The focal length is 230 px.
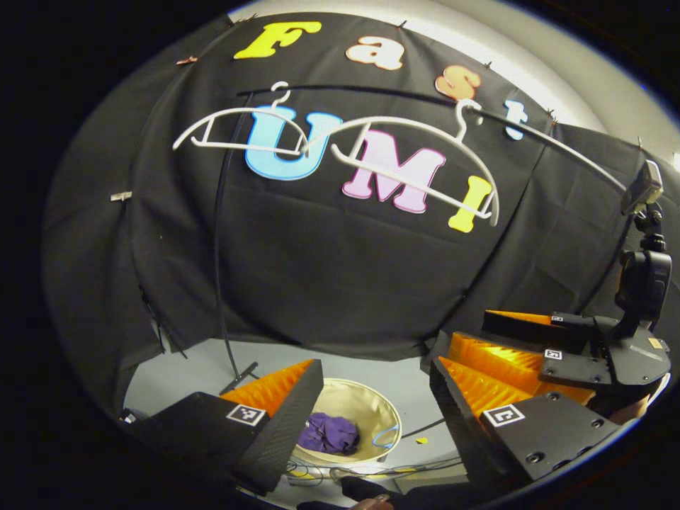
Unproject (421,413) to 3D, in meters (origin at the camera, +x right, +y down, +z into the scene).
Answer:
(0.389, 0.966, 0.871)

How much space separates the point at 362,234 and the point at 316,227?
18.0 centimetres

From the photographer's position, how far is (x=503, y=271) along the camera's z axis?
97.7cm

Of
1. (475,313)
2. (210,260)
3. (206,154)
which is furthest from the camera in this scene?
(475,313)

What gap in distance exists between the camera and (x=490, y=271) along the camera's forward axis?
1.03 metres

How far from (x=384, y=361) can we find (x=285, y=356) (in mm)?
601

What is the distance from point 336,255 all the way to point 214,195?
0.57 m

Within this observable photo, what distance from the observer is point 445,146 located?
752 millimetres

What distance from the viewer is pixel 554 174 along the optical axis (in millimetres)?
625

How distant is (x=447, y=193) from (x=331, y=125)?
0.57 m

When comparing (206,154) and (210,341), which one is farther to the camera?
(210,341)

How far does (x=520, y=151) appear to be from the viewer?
28.04 inches

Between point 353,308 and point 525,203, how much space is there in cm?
107.0

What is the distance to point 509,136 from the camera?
687 mm

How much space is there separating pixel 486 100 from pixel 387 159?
619mm

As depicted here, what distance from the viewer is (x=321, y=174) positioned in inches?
30.30

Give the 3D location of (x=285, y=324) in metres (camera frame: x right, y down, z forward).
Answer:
(-0.287, 0.394, 1.090)

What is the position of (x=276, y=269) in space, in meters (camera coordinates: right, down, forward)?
(-0.269, 0.068, 0.930)

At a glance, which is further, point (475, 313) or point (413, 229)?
point (475, 313)

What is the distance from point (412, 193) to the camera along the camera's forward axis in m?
0.83

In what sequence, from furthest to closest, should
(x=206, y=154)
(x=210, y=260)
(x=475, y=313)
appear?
(x=475, y=313)
(x=210, y=260)
(x=206, y=154)

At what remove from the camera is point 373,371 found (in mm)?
1155

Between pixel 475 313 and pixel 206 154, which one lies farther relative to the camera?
pixel 475 313
